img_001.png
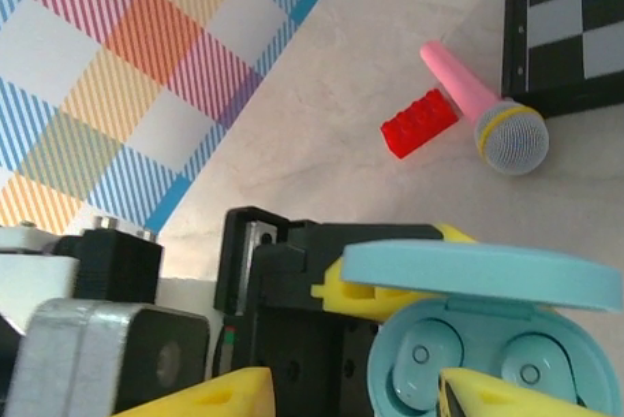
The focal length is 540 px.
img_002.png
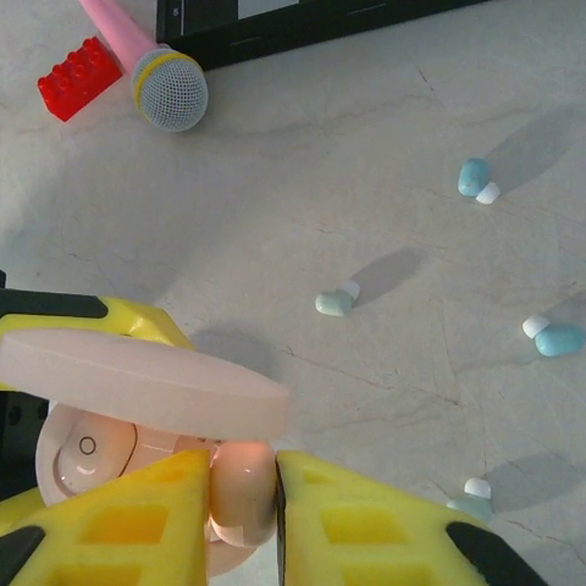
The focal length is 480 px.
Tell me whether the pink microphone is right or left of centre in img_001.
right
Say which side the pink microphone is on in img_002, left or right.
left
